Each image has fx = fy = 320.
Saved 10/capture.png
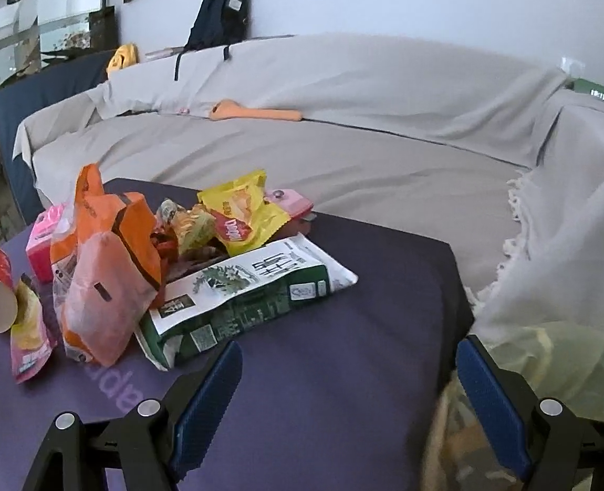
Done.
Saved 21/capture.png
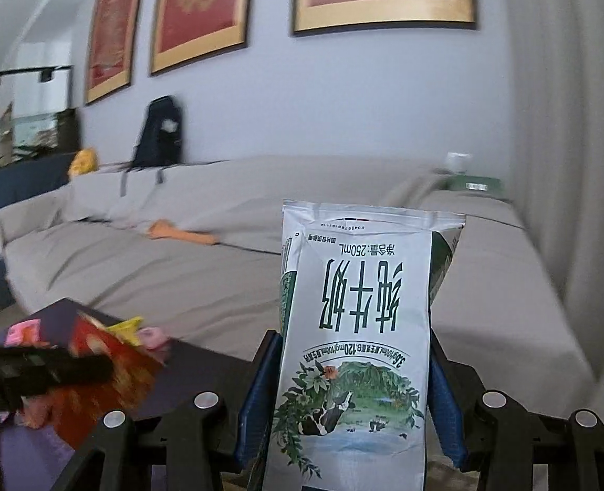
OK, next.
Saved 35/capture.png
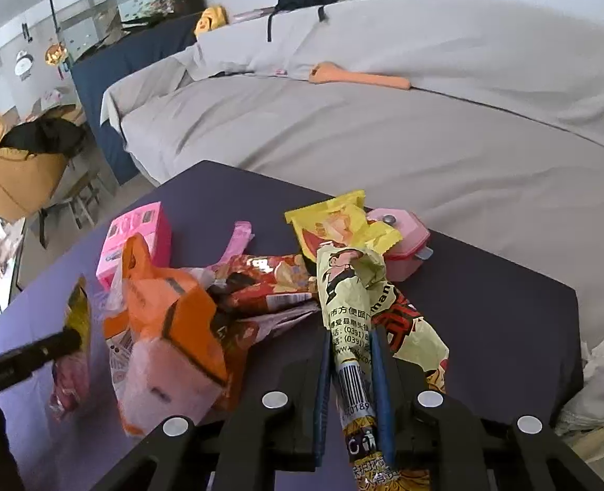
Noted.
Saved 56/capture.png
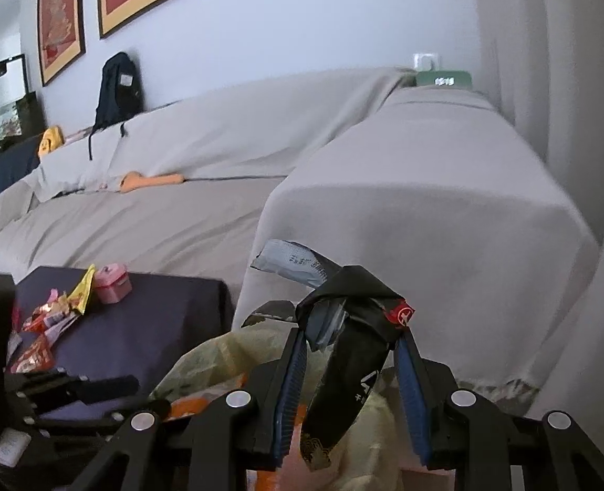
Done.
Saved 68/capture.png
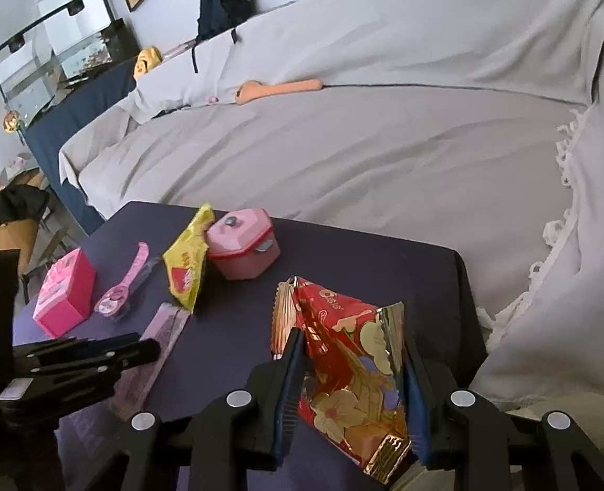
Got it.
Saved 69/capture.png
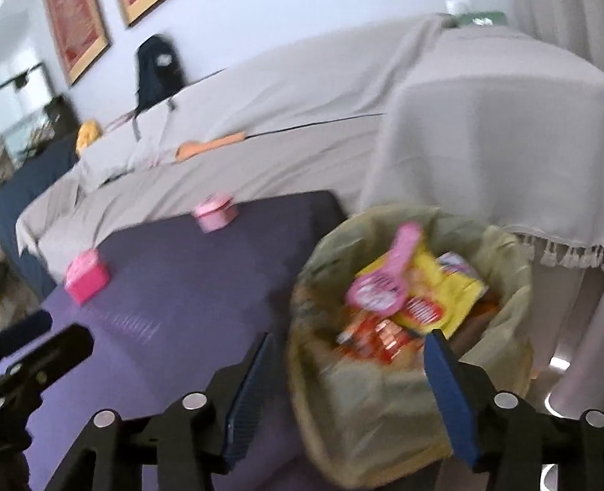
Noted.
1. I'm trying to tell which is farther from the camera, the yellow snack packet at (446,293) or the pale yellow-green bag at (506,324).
the yellow snack packet
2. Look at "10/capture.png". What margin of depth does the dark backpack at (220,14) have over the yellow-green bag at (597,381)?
0.903 m
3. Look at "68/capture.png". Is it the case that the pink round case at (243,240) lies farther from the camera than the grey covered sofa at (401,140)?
no
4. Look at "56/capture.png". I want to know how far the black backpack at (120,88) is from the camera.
1.226 m
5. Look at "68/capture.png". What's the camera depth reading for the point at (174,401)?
0.206 m
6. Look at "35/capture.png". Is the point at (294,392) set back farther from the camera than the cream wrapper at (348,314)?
no
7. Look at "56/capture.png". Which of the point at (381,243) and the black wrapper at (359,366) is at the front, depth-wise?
the black wrapper at (359,366)
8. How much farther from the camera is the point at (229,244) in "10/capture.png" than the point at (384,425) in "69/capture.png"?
0.089 m
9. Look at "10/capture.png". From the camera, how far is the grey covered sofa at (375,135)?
0.756 m
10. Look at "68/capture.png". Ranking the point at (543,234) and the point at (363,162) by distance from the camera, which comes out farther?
the point at (363,162)
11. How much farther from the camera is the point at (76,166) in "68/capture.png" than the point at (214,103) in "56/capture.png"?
0.591 m
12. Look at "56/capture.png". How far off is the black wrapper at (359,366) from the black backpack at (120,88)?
1.630 m
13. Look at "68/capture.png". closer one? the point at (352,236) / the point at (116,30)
the point at (352,236)
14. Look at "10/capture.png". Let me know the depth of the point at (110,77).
1.611 m
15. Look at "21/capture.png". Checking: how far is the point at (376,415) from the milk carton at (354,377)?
0.014 m
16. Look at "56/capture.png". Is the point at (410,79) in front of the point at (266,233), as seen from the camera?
no
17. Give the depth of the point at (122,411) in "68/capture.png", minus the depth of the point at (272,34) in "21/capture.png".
-0.956 m
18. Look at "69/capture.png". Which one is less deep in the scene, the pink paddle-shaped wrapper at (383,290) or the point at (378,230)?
the pink paddle-shaped wrapper at (383,290)
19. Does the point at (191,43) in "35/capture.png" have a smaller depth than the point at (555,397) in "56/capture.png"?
no
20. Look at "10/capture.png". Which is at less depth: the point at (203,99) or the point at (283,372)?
the point at (283,372)
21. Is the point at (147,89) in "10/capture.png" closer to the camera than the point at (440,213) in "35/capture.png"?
no
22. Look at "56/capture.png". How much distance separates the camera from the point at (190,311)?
0.385 m
